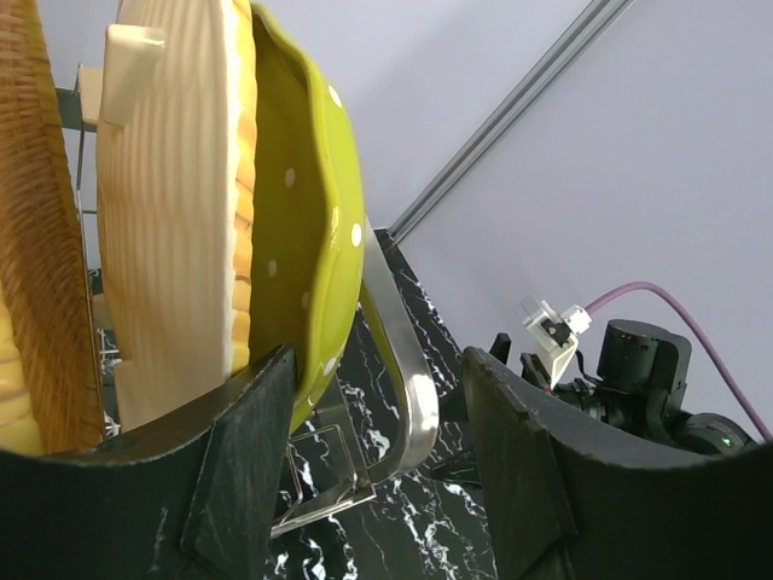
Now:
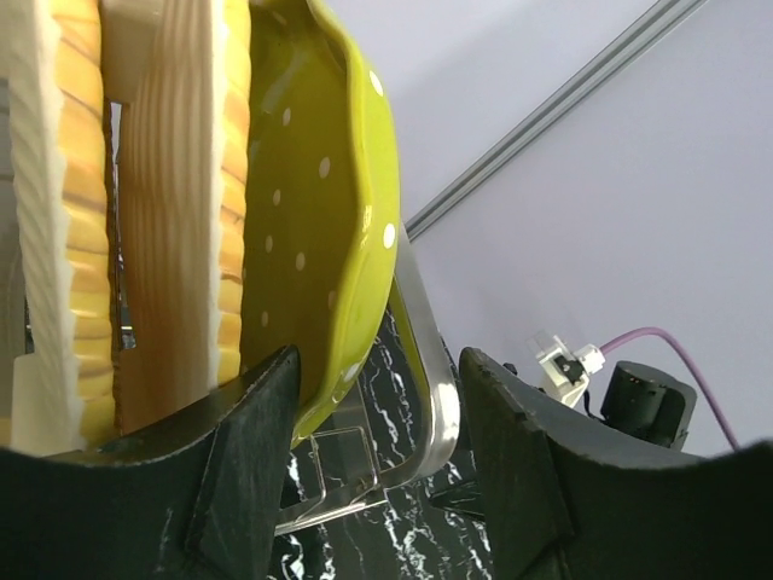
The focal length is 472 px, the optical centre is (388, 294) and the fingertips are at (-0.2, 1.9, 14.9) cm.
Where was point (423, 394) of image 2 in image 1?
[397, 385]
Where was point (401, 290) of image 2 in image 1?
[369, 285]
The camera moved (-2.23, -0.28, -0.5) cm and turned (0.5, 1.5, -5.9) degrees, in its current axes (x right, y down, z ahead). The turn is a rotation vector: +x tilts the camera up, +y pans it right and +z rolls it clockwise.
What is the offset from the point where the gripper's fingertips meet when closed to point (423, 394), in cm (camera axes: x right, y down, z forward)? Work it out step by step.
Same point in image 1: (397, 385)
Lens distortion: small
Corrected for the turn = (397, 385) rotated by (-0.5, -1.5, 5.9) degrees = (375, 389)
Shift in x = 375 − 423 = -48 px
Pixels from centre = 375 − 388 = -13 px
Depth = (focal length × move right − pixels from centre × move ahead) / shift = (472 × (-2.23) − (-13) × (-0.5)) / (-48) = (-1052.56 − 6.5) / (-48) = -1059.06 / (-48) = 22.1 cm
Right of the camera = (x − centre x) × depth / focal length = (423 − 388) × 22.1 / 472 = 1.6 cm
Down from the camera = (y − centre y) × depth / focal length = (394 − 294) × 22.1 / 472 = 4.7 cm
Offset = (right, down, depth) − fingertips = (1.6, 4.7, 22.1) − (-0.2, 1.9, 14.9) = (1.8, 2.8, 7.2) cm
Between the fingers? no
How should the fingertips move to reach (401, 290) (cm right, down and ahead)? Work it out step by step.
Same point in image 1: (369, 285)
Lens distortion: small
Corrected for the turn = (369, 285) rotated by (-0.5, -1.5, 5.9) degrees = (357, 287)
Shift in x = 357 − 401 = -44 px
Pixels from centre = 357 − 388 = -31 px
Depth = (focal length × move right − pixels from centre × move ahead) / shift = (472 × (-2.23) − (-31) × (-0.5)) / (-44) = (-1052.56 − 15.5) / (-44) = -1068.06 / (-44) = 24.3 cm
Right of the camera = (x − centre x) × depth / focal length = (401 − 388) × 24.3 / 472 = 0.7 cm
Down from the camera = (y − centre y) × depth / focal length = (290 − 294) × 24.3 / 472 = -0.2 cm
Offset = (right, down, depth) − fingertips = (0.7, -0.2, 24.3) − (-0.2, 1.9, 14.9) = (0.9, -2.1, 9.4) cm
Between the fingers? no
